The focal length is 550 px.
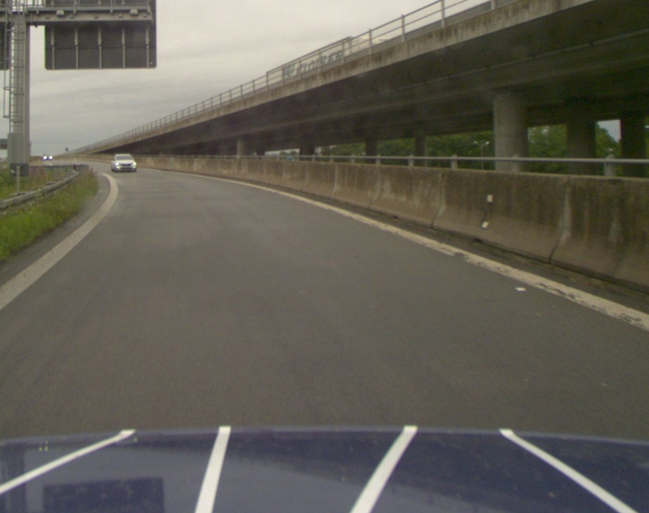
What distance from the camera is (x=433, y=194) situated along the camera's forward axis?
987cm

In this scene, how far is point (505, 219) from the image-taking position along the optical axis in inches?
313

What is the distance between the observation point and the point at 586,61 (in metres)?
18.6

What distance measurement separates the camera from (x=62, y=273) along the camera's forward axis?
754 cm

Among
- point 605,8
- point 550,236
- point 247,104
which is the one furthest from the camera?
point 247,104

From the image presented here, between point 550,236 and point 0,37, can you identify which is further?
point 0,37

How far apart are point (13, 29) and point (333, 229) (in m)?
16.1

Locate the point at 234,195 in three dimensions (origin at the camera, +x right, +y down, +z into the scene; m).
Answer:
(-3.53, -2.30, 20.60)

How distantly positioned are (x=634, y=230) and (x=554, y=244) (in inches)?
46.0

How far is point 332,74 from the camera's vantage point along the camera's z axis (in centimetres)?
2566

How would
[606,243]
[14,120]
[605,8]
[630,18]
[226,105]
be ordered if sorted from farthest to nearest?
[226,105] → [14,120] → [630,18] → [605,8] → [606,243]

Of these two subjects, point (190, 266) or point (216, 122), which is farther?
point (216, 122)

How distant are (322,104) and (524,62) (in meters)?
15.2

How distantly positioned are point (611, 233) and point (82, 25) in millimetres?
20982

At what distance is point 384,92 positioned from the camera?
91.9 ft

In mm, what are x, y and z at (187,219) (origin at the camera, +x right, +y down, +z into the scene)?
(-3381, -871, 13059)

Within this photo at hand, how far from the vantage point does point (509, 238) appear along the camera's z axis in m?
7.89

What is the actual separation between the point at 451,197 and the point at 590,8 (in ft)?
28.0

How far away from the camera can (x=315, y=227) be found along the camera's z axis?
39.4 feet

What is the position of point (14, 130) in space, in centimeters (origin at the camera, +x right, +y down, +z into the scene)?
(-1244, -487, 1970)

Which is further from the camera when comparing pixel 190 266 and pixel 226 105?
pixel 226 105

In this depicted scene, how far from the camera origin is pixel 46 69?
20.4 metres

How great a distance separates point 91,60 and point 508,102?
17.0 m
